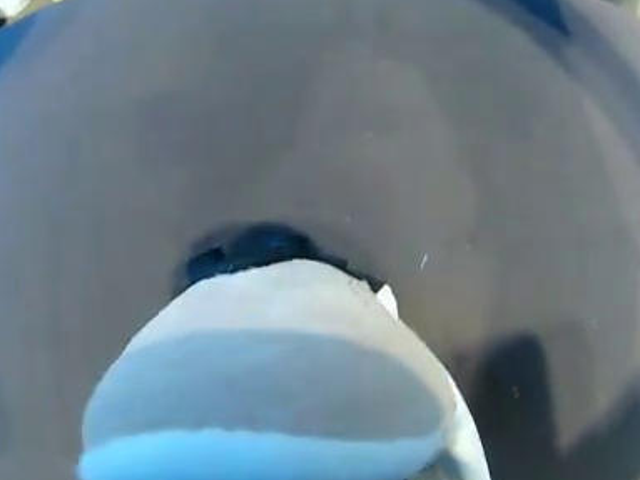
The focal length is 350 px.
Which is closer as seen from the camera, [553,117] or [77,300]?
[77,300]

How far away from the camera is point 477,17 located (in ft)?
0.604

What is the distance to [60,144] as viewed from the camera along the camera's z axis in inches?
5.88

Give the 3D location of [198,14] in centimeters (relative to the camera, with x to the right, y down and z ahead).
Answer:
(-7.0, -13.4, 17.0)

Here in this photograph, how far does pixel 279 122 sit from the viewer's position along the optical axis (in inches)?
6.24

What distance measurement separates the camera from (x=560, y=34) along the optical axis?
191mm

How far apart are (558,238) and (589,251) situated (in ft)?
0.088

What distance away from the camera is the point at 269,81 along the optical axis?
0.163 m

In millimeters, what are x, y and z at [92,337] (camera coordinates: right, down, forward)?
(-103, 46, 134)

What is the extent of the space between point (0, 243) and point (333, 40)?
21.8cm

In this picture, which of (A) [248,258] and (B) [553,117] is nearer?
(A) [248,258]

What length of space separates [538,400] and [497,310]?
2.28 inches

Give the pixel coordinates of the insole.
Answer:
[268, 398]

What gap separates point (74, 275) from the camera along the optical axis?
138mm

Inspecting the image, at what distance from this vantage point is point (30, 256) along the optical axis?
0.137 meters

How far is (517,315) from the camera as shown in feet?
0.491

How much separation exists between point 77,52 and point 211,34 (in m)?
0.092
